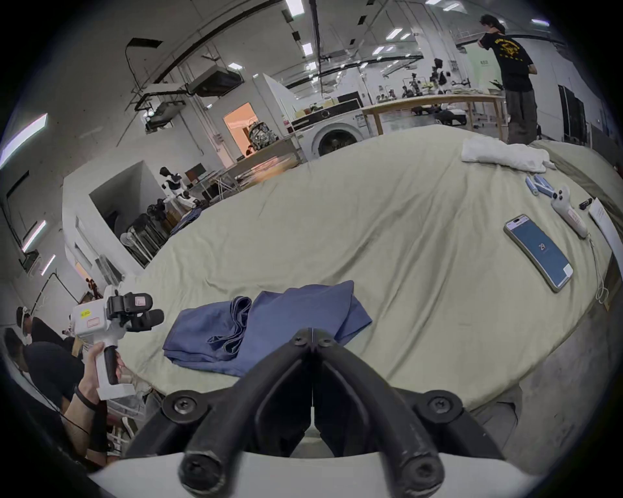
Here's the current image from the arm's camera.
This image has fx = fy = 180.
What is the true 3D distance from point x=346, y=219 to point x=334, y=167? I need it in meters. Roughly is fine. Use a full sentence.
The vector from point x=346, y=219 to point x=334, y=167 has a length of 0.41 meters.

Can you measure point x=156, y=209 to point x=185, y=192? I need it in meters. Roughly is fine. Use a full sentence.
distance from point x=156, y=209 to point x=185, y=192 is roughly 1.29 meters

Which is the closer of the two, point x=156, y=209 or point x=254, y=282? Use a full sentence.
Looking at point x=156, y=209 and point x=254, y=282, what sits nearer the lens is point x=254, y=282.

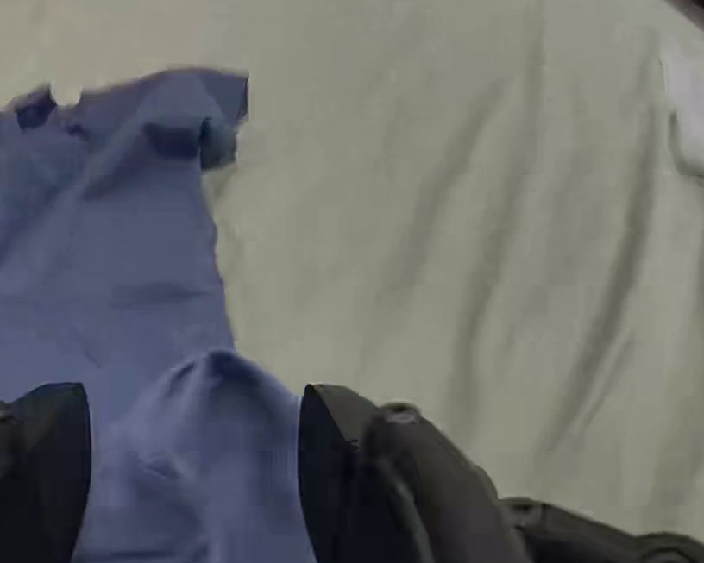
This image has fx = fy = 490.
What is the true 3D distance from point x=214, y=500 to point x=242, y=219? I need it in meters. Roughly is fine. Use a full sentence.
The vector from point x=214, y=500 to point x=242, y=219 has a length of 0.14 meters.

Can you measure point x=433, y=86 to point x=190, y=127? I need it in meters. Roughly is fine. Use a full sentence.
distance from point x=433, y=86 to point x=190, y=127 is roughly 0.18 meters

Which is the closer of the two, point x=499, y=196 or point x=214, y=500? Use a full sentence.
Looking at point x=499, y=196 and point x=214, y=500, what sits nearer the lens is point x=214, y=500.

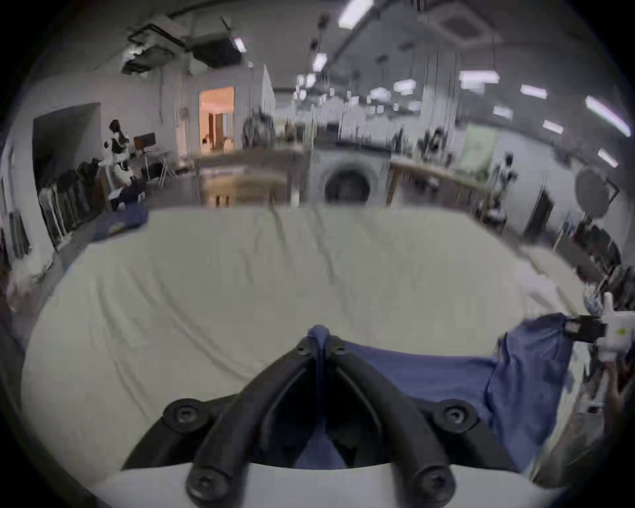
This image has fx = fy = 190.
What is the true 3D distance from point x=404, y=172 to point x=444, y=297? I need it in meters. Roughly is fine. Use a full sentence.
The vector from point x=404, y=172 to point x=444, y=297 has a length of 1.20 meters.

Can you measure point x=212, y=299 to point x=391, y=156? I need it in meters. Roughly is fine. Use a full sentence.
distance from point x=212, y=299 to point x=391, y=156 is roughly 1.40 meters

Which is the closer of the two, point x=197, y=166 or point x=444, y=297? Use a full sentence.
Looking at point x=197, y=166 and point x=444, y=297, what sits nearer the lens is point x=444, y=297.

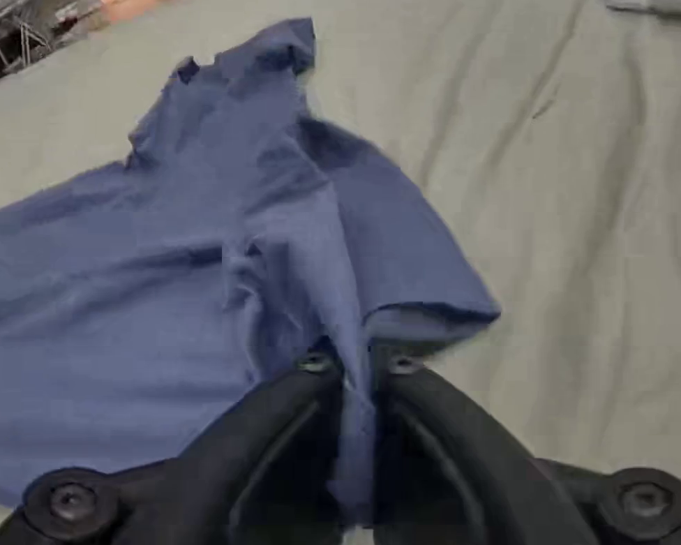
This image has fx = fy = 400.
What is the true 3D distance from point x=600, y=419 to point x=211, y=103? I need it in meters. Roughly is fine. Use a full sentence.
The vector from point x=600, y=419 to point x=211, y=103 has a length of 0.32 meters.

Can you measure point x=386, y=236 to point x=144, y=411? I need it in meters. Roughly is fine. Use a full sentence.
distance from point x=386, y=236 to point x=144, y=411 is roughly 0.14 meters

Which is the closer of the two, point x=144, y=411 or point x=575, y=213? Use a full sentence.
Looking at point x=144, y=411 and point x=575, y=213, what sits nearer the lens is point x=144, y=411.

